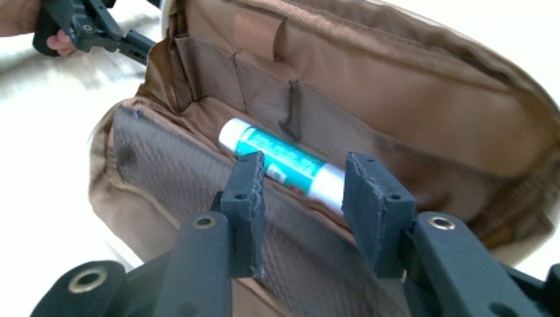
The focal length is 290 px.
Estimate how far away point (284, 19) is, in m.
0.133
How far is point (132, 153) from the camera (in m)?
0.166
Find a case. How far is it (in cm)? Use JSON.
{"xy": [396, 99], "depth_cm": 12.1}
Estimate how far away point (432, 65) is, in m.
0.106
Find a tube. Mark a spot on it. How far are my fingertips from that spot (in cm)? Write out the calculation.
Where the fingertips would meet: pixel (302, 175), depth: about 11.2 cm
Tube: pixel (284, 161), depth: about 17.5 cm
Forward = object depth - fingertip depth = 17.5 - 11.2 = 6.3 cm
Right of the fingertips: about -0.6 cm
Down from the fingertips: about -0.4 cm
Distance = sqrt(forward^2 + right^2 + down^2) = sqrt(6.3^2 + (-0.6)^2 + (-0.4)^2) = 6.3 cm
